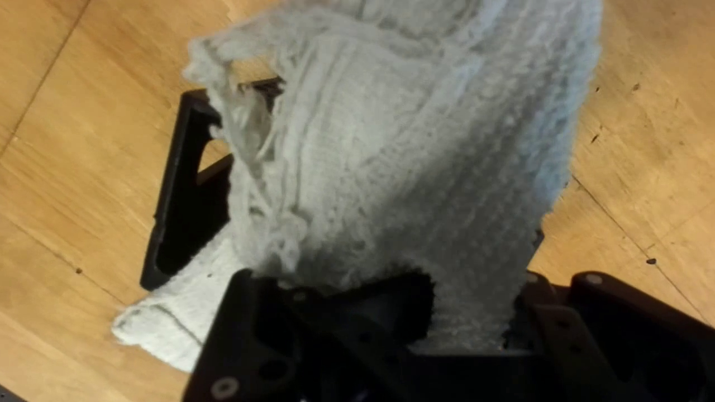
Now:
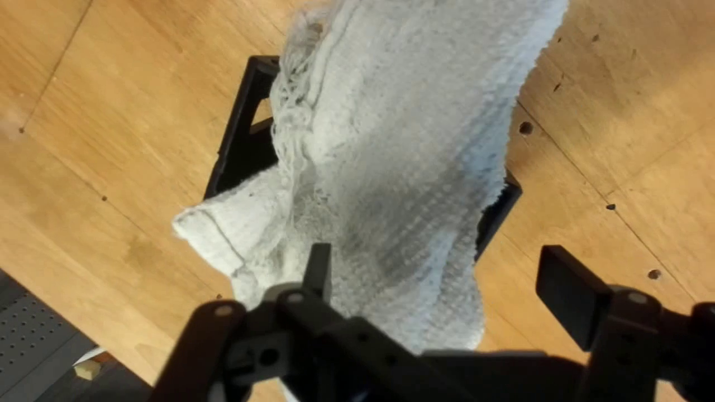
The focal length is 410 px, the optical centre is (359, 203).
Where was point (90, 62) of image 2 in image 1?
[59, 120]
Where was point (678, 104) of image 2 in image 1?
out of view
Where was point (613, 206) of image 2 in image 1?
[654, 261]
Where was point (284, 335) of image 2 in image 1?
on the gripper
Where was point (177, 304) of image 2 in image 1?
[168, 383]
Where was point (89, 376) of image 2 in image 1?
out of view
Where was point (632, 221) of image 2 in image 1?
[673, 275]
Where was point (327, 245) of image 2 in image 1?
moved
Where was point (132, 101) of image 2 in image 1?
[111, 162]
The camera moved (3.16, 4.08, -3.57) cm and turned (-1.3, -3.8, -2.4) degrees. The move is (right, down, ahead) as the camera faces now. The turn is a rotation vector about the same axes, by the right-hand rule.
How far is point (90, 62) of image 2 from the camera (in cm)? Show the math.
Match in image 1: (59, 120)
Lens distortion: small
Corrected for the turn = (59, 120) rotated by (1.3, 3.8, 2.4) degrees = (101, 103)
Parallax in y = 103 - 62 = 41 px
Pixels from centre = 103 - 203 = -100 px
Depth = (focal length * move down - pixels from centre * move ahead) / parallax = (410 * 4.08 - (-100) * (-3.57)) / 41 = (1672.8 - 357) / 41 = 1315.8 / 41 = 32.1 cm
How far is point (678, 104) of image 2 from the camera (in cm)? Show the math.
Match in image 1: out of view, so can't triangulate
Depth by eye: about 28.1 cm
